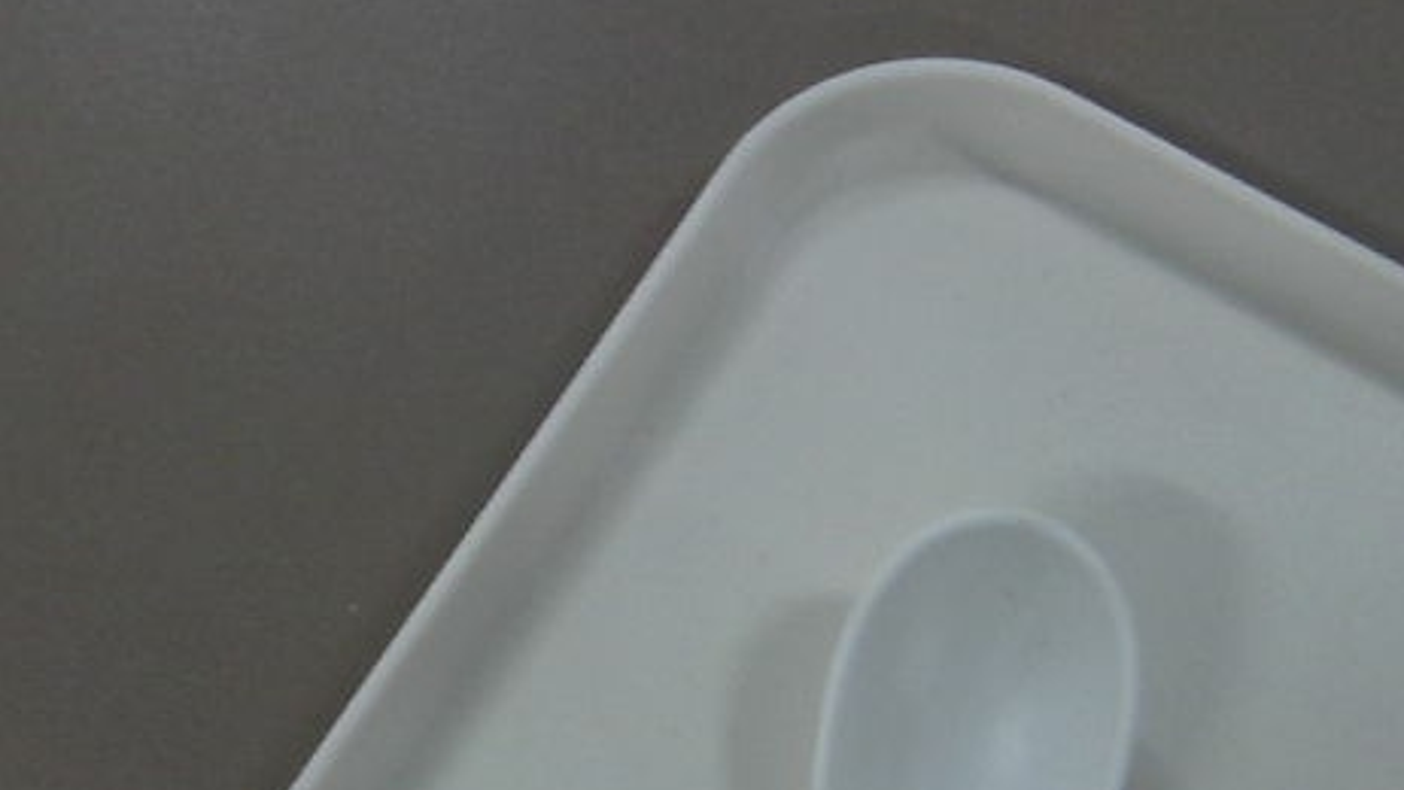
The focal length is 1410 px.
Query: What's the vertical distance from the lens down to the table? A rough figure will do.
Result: 185 mm
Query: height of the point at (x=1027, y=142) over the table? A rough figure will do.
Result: 0 mm
